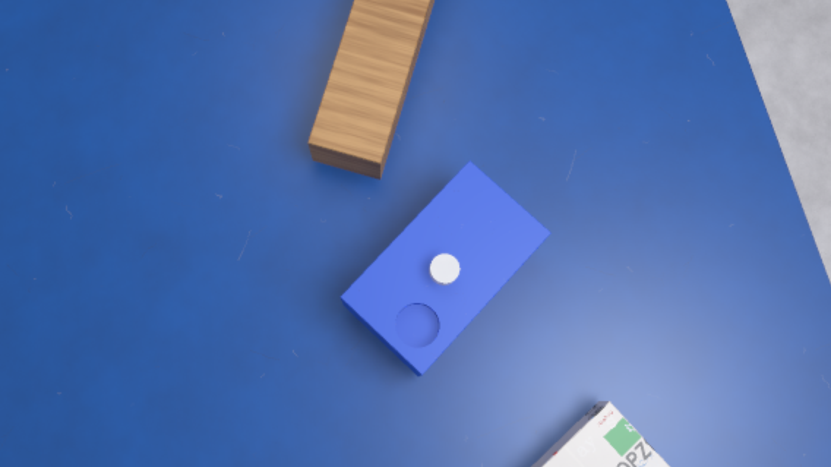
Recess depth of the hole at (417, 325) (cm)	0.8
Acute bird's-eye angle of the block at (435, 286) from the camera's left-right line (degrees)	47
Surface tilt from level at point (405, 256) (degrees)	0
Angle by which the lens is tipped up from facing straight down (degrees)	11
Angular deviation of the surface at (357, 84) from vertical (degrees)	90
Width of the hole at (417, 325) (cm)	3.5
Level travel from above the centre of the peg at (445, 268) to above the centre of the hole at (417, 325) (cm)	4.7
